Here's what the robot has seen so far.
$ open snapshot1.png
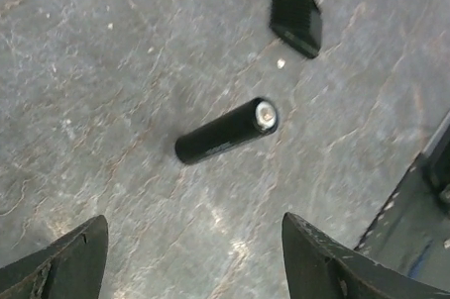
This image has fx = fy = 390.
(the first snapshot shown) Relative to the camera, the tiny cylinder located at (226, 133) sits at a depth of 19 centimetres.
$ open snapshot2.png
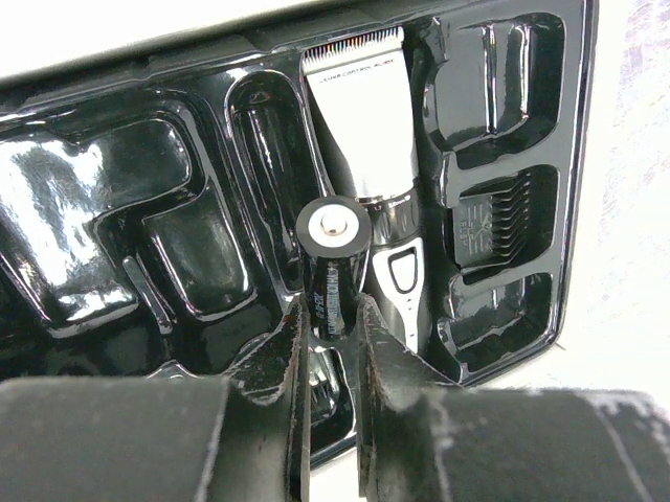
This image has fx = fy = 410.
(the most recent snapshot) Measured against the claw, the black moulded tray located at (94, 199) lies left.
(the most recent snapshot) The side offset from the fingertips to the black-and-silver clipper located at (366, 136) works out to 1 centimetre right.
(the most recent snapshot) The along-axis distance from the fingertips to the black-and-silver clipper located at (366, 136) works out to 5 centimetres.
